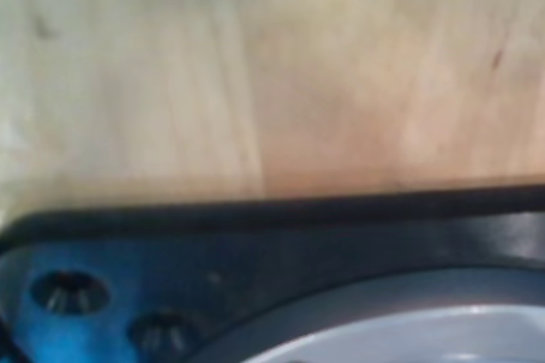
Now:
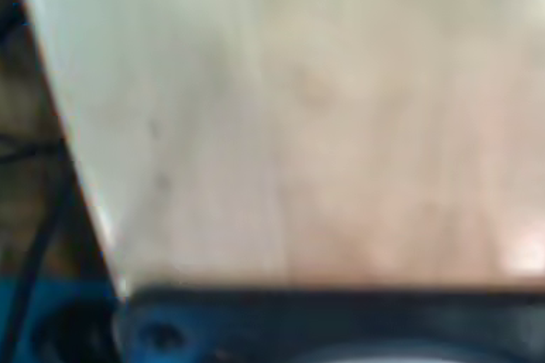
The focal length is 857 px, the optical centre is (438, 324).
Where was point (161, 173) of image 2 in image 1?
[34, 14]
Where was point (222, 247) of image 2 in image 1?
[154, 144]
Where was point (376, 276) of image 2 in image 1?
[404, 174]
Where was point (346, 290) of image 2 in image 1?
[357, 200]
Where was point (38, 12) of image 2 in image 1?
out of view
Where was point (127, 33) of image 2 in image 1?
out of view
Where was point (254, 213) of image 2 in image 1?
[207, 81]
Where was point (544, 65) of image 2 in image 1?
out of view
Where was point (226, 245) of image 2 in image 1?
[161, 139]
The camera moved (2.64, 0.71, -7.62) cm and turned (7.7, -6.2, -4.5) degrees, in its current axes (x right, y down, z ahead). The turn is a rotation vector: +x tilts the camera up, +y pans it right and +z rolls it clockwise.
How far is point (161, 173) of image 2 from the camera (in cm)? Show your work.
In image 1: (34, 14)
Lens distortion: small
With the camera's turn undone = (34, 14) rotated by (-7.7, 6.2, 4.5) degrees = (174, 124)
Shift in y = 124 - 173 = -49 px
Pixels from centre = 124 - 324 = -200 px
Depth = (focal length * move down - pixels from centre * move ahead) / shift = (857 * 0.71 - (-200) * (-7.62)) / (-49) = (608.47 - 1524) / (-49) = -915.53 / (-49) = 18.7 cm
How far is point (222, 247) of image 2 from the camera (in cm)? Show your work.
In image 1: (154, 144)
Lens distortion: small
With the camera's turn undone = (154, 144) rotated by (-7.7, 6.2, 4.5) degrees = (268, 248)
Shift in x = 268 - 222 = 46 px
Pixels from centre = 268 - 438 = -170 px
Depth = (focal length * move right - pixels from centre * move ahead) / shift = (857 * 2.64 - (-170) * (-7.62)) / 46 = (2262.48 - 1295.4) / 46 = 967.08 / 46 = 21.0 cm
